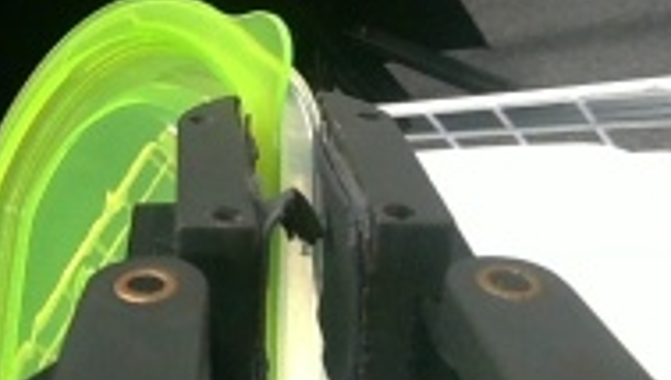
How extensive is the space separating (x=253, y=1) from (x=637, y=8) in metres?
0.71

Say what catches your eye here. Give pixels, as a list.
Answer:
- green lid (79, 207)
- white container (562, 207)

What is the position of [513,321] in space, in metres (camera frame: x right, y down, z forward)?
(0.014, 0.011, 0.069)

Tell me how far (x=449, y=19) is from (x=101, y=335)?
151.3 centimetres

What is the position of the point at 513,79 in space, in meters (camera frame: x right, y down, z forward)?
(0.340, -0.219, 1.568)

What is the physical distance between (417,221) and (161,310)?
1.07 inches

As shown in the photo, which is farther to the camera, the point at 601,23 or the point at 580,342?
the point at 601,23

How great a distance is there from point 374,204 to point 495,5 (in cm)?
175.8

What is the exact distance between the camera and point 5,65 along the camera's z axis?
43.95 inches

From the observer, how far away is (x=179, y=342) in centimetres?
6.4

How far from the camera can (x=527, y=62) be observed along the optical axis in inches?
62.22

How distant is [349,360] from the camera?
0.276 feet

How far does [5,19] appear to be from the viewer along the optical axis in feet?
3.64

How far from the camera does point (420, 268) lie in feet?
0.27

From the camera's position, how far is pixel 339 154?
0.09 metres

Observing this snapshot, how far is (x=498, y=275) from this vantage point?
0.08 meters
